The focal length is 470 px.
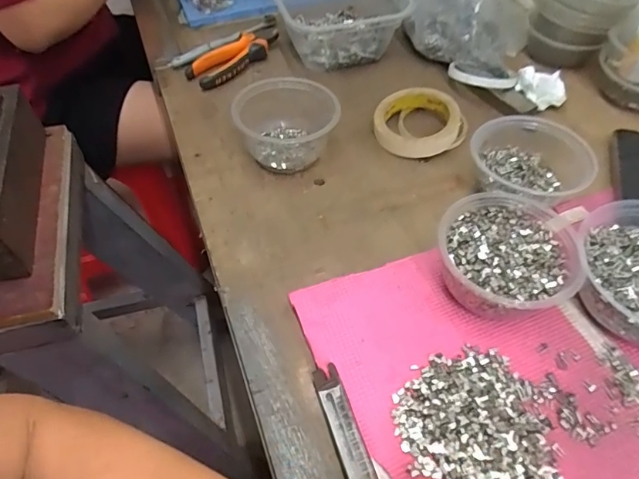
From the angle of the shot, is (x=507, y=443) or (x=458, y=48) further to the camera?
(x=458, y=48)

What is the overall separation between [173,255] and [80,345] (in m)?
0.366

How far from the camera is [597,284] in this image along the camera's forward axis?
0.385 metres

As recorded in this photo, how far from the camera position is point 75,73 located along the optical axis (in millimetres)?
855

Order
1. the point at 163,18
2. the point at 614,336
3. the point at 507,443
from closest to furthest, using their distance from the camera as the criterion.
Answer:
the point at 507,443, the point at 614,336, the point at 163,18

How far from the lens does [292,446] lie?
0.362 m

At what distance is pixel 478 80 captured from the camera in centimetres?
60.3

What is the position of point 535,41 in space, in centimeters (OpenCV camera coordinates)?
(29.9, -27.4, 66.8)

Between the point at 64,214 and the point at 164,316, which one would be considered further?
the point at 164,316

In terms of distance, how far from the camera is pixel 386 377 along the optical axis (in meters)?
0.385

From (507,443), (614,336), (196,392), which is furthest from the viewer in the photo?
(196,392)

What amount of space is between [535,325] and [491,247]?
8.2cm

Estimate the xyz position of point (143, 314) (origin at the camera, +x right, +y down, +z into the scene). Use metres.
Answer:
(-0.451, 0.192, 1.200)

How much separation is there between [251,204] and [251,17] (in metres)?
0.377

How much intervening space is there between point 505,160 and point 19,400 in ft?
1.608

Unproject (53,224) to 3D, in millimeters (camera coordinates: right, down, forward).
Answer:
(-305, -18, 534)

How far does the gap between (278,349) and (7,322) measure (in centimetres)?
28.6

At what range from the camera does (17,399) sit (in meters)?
0.328

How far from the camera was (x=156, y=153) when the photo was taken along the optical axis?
90.2cm

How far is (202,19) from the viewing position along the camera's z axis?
0.724 metres

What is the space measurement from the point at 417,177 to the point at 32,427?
0.429 metres

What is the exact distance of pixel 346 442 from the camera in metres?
0.347

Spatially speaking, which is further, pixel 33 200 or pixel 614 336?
pixel 33 200
